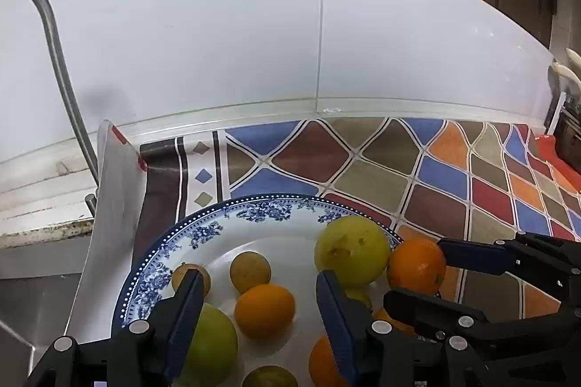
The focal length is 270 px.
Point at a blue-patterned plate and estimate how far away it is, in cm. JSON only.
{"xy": [213, 230], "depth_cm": 21.2}
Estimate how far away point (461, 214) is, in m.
0.228
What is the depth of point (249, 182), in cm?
27.0
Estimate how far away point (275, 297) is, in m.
0.145
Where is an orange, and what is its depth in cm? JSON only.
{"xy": [264, 312], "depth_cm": 13.9}
